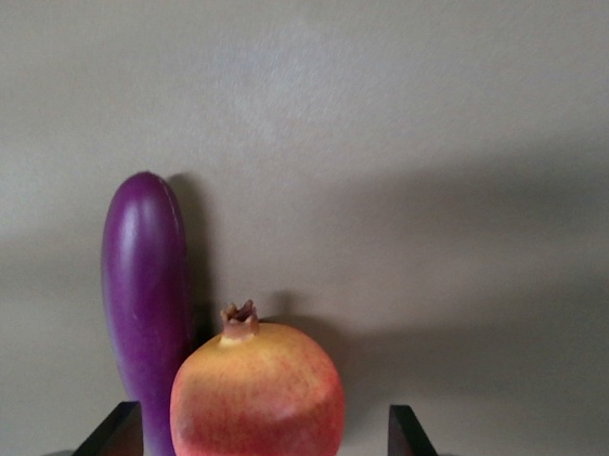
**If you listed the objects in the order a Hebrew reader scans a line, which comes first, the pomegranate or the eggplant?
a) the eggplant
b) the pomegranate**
b

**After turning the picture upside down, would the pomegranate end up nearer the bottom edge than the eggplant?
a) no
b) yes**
a

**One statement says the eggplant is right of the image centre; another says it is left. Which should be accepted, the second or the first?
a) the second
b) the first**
a

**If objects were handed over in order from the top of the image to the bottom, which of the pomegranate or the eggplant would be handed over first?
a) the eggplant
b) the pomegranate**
a

